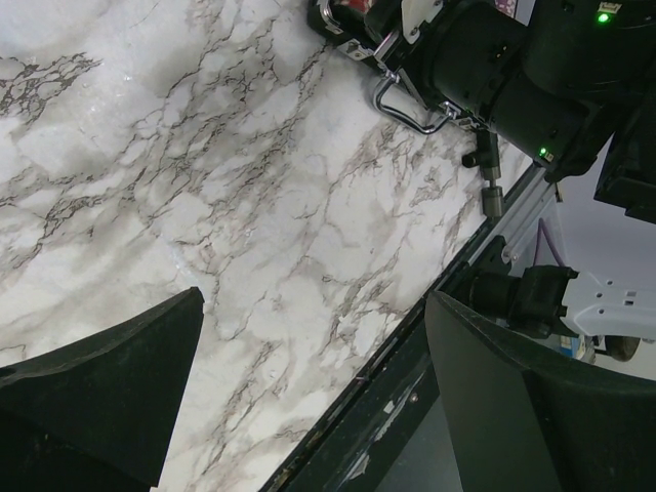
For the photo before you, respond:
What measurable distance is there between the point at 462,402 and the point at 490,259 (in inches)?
21.55

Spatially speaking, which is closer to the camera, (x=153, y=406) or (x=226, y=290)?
(x=153, y=406)

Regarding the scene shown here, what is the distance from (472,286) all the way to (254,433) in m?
0.359

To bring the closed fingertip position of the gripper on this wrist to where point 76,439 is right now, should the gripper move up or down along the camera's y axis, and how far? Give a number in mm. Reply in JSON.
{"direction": "down", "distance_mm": 17}

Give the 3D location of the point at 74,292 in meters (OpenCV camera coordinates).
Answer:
(-0.175, 0.029, 0.272)

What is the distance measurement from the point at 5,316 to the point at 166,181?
134 mm

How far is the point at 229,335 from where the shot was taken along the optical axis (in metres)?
0.351

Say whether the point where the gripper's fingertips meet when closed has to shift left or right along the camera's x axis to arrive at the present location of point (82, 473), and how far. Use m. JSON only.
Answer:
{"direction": "left", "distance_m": 0.043}

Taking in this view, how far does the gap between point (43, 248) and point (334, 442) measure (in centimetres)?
34.6

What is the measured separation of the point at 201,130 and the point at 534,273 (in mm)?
422

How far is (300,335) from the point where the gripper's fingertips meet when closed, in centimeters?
26.2

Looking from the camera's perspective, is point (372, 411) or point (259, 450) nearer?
point (259, 450)

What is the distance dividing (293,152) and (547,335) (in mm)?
371

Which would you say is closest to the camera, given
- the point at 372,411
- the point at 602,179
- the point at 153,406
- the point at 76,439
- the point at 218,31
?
the point at 76,439

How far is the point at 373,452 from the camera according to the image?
1.610ft

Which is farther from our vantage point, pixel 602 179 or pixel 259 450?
pixel 259 450

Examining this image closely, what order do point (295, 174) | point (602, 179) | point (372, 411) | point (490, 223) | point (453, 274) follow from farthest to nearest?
point (490, 223)
point (453, 274)
point (372, 411)
point (295, 174)
point (602, 179)

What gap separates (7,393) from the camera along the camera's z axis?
6.1cm

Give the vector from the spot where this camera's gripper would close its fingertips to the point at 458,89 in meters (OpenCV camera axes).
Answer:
(0.087, -0.120, 0.102)

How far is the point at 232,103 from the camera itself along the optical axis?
0.330 m

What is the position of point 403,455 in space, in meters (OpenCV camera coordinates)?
(0.097, 0.273, 0.532)

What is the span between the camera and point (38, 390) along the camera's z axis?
0.066 metres

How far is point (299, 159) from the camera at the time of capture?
0.378 metres

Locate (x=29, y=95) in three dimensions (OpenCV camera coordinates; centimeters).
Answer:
(-18.6, -9.6, 24.5)

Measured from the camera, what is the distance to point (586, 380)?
6.7 centimetres

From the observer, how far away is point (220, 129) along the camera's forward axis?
0.326 m

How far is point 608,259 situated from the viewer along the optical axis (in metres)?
0.762
